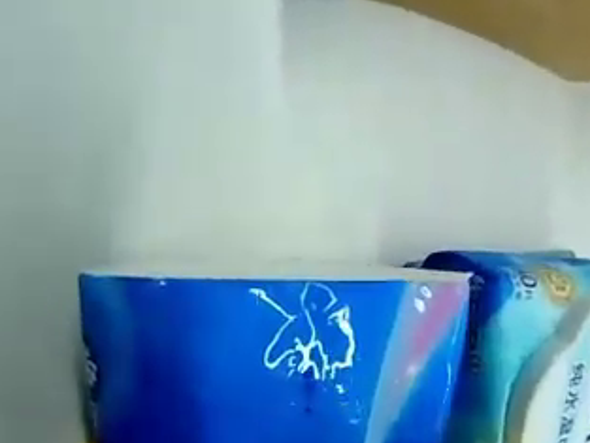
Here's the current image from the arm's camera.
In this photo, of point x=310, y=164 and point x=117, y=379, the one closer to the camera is point x=117, y=379.
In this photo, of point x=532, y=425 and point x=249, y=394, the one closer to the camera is point x=249, y=394.
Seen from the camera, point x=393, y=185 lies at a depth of 6.0 inches.
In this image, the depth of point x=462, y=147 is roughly 6.4 inches.
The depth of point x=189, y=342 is 2.6 inches.
